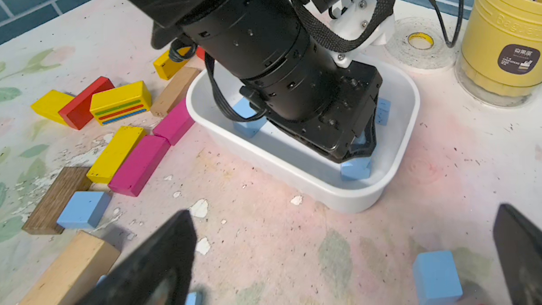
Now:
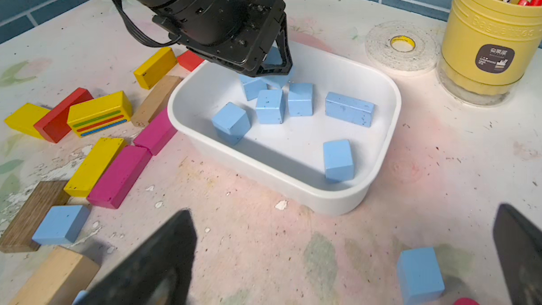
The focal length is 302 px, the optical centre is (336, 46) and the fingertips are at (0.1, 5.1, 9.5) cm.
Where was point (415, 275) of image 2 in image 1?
[433, 278]
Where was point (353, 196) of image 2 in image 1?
[369, 196]
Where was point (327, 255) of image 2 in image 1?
[341, 252]
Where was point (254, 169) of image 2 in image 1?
[270, 163]
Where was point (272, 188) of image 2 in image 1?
[288, 183]
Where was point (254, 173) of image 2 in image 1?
[270, 168]
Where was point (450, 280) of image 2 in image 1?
[467, 285]
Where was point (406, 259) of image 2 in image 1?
[423, 262]
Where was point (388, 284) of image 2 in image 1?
[404, 285]
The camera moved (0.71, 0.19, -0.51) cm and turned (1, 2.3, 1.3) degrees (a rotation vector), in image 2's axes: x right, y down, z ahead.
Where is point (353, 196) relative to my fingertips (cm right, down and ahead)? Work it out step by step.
In image 1: (369, 196)
Lens distortion: small
With the camera's turn undone = (369, 196) rotated by (-1, -2.3, -1.3) degrees = (360, 201)
Shift in x = 360 - 353 = 7 px, too small to triangulate
Depth by eye ≈ 27.1 cm
Right of the camera ≈ 1.5 cm
Down from the camera ≈ 12.5 cm
Offset = (right, down, depth) - fingertips = (1.5, 12.5, 27.1) - (0.1, 5.1, 9.5) = (1.4, 7.4, 17.6) cm
If I closed now, would that point be between the fingertips? no
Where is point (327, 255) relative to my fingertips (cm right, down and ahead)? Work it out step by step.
In image 1: (341, 252)
Lens distortion: small
With the camera's turn undone = (341, 252) rotated by (-1, -2.3, -1.3) degrees = (334, 260)
Shift in x = 334 - 327 = 7 px, too small to triangulate
Depth by eye ≈ 28.9 cm
Right of the camera ≈ -1.0 cm
Down from the camera ≈ 18.6 cm
Offset = (right, down, depth) - fingertips = (-1.0, 18.6, 28.9) - (0.1, 5.1, 9.5) = (-1.1, 13.5, 19.4) cm
If I closed now, would that point be between the fingertips? no
